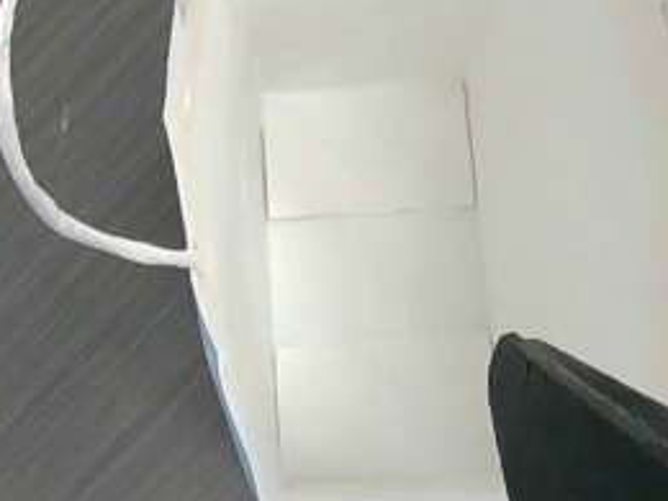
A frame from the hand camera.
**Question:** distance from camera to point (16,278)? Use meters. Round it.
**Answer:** Approx. 0.52 m

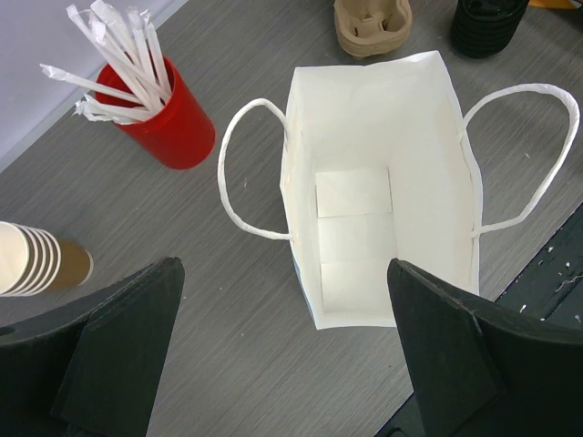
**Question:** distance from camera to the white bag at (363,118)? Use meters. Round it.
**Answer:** Approx. 0.37 m

